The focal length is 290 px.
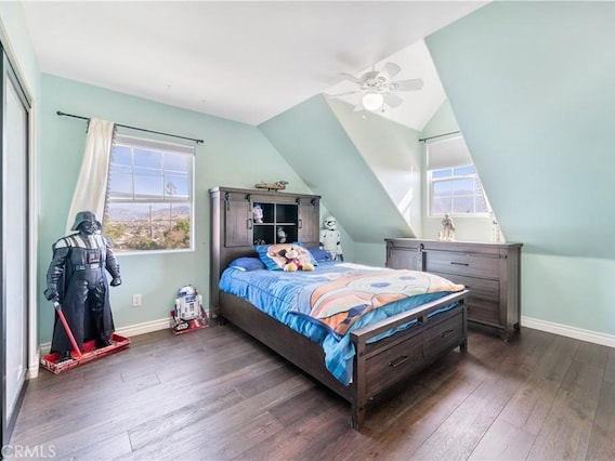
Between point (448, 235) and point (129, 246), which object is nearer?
point (129, 246)

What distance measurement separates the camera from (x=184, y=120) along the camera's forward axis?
3.48 m

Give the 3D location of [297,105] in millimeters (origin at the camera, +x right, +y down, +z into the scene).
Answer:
(-111, -1453, 3367)

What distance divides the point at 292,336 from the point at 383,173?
2541 mm

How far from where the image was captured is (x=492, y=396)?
78.3 inches

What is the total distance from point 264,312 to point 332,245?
2.32m

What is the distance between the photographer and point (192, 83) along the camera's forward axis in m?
2.87

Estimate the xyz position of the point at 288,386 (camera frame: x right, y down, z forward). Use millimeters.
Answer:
(-137, 1174, 2178)

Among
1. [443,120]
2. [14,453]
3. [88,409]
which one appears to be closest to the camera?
[14,453]

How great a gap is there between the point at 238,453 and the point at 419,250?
3.07 meters

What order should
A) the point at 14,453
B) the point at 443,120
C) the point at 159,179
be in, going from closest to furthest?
the point at 14,453, the point at 159,179, the point at 443,120

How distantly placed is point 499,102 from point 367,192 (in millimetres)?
1962

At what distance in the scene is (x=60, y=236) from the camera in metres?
2.84

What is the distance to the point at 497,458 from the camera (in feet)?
4.81

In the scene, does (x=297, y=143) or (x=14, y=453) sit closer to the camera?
(x=14, y=453)

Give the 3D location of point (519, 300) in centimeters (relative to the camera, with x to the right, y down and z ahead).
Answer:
(250, 82, 330)

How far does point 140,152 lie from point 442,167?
157 inches

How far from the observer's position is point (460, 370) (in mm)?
2368

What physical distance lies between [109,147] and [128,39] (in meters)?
1.11

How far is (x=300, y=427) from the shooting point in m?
1.74

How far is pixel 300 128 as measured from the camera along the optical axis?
146 inches

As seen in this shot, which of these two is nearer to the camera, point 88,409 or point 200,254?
point 88,409

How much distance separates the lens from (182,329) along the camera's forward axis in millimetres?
3258
